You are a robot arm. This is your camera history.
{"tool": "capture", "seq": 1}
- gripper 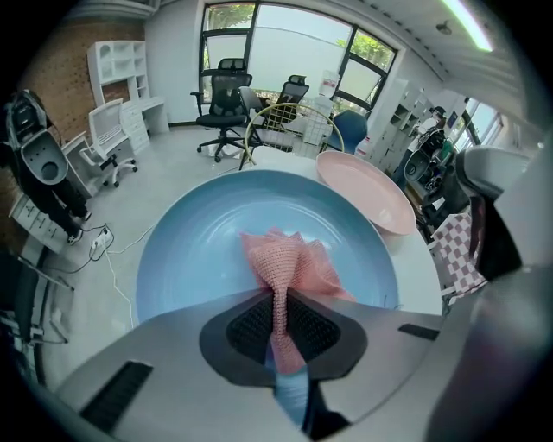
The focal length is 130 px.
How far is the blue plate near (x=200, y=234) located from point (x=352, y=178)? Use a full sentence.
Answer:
The segment joining the blue plate near (x=200, y=234) and point (x=352, y=178) has a length of 33.2 centimeters.
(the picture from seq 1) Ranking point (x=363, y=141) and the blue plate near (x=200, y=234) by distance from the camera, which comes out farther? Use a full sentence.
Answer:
Ranking point (x=363, y=141) and the blue plate near (x=200, y=234) by depth, the farther comes out as point (x=363, y=141).
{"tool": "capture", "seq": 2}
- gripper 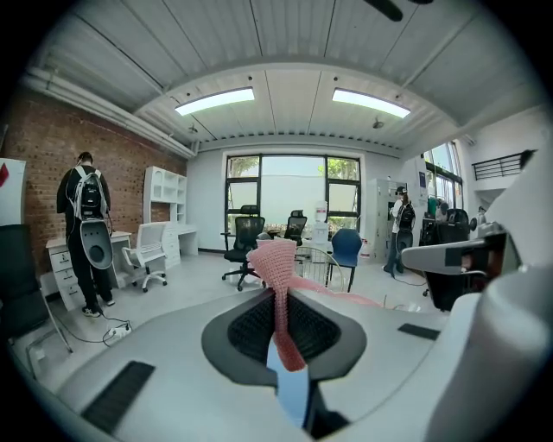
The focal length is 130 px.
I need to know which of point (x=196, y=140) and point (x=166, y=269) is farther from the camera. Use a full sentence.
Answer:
Comparing how far point (x=196, y=140) and point (x=166, y=269) are from the camera, the farther is point (x=196, y=140).
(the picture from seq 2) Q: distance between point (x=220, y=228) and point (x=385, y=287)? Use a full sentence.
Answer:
The segment joining point (x=220, y=228) and point (x=385, y=287) has a length of 345.2 centimeters.
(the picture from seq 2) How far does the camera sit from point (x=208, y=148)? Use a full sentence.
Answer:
Point (x=208, y=148) lies at roughly 281.7 centimeters from the camera.
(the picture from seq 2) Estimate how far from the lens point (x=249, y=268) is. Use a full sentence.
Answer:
Point (x=249, y=268) appears at a camera distance of 190.0 centimeters.
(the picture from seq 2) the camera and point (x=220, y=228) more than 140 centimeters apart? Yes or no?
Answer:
yes
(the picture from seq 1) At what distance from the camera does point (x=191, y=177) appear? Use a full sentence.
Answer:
Point (x=191, y=177) has a depth from the camera of 113.7 centimeters.
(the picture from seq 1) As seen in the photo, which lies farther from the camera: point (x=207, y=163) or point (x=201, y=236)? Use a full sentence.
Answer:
Of the two, point (x=207, y=163) and point (x=201, y=236), the farther is point (x=207, y=163).
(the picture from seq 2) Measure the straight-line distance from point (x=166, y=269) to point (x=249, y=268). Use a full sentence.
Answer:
Going straight from point (x=166, y=269) to point (x=249, y=268) covers 153.9 centimeters.
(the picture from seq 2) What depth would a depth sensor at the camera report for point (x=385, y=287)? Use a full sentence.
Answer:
Point (x=385, y=287) has a depth from the camera of 146.2 centimeters.
